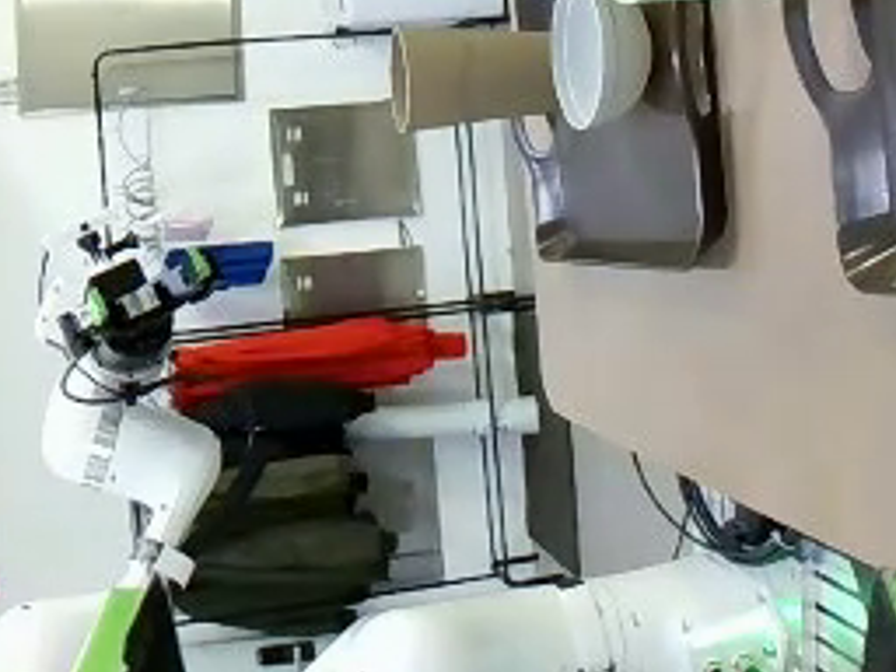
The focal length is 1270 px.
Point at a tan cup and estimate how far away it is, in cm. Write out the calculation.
Position in the image: (449, 75)
Endpoints: (474, 29), (474, 120)
Span in the image = 120 - 29 = 91 px
Physical span ≈ 7.3 cm
Depth = focal length * physical span / span in the image = 1270 * 7.3 / 91 = 101.9 cm
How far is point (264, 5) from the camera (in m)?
5.096
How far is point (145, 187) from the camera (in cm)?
497.1
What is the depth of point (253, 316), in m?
5.106
